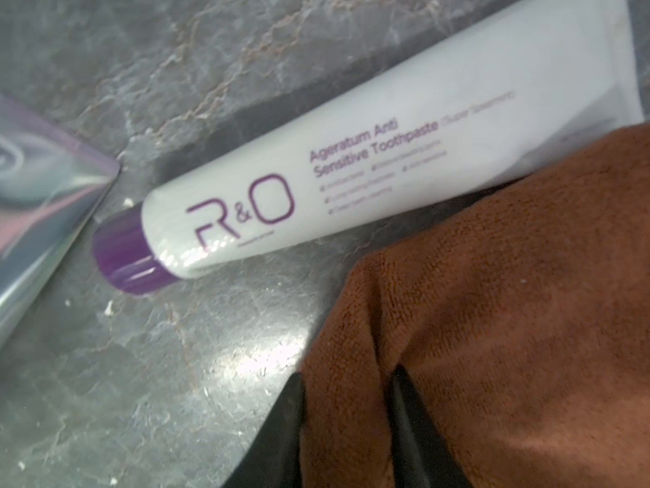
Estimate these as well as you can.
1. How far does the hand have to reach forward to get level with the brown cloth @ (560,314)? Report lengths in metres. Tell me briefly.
Along the tool axis, the brown cloth @ (560,314) sits beyond the tool tip by 0.006 metres.
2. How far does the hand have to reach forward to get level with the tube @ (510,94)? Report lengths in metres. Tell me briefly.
Along the tool axis, the tube @ (510,94) sits beyond the tool tip by 0.024 metres.
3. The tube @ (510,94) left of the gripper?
no
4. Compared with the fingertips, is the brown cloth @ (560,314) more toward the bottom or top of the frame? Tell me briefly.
The brown cloth @ (560,314) is nearer the top of the frame than the fingertips.
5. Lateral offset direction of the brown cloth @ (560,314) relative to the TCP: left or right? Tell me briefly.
To reach the brown cloth @ (560,314), the hand has to go right.
